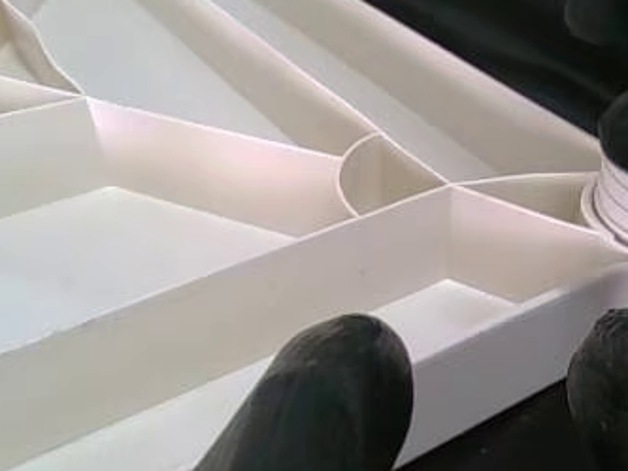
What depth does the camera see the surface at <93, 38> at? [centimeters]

approx. 30.7 cm

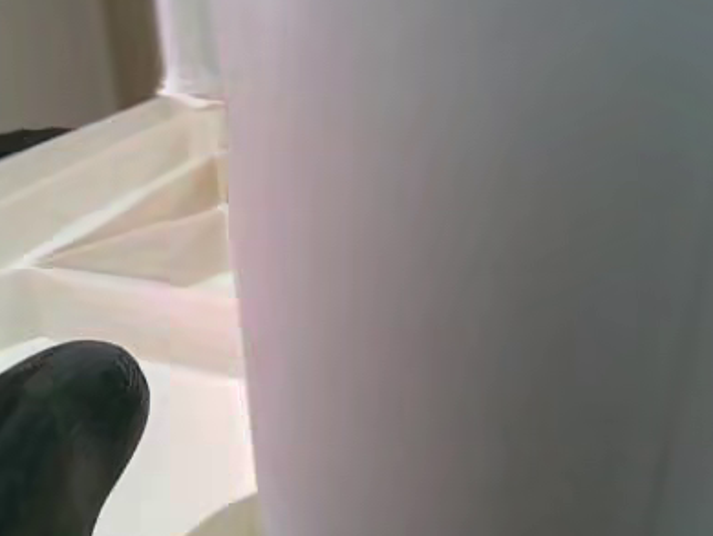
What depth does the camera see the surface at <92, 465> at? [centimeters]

approx. 7.7 cm

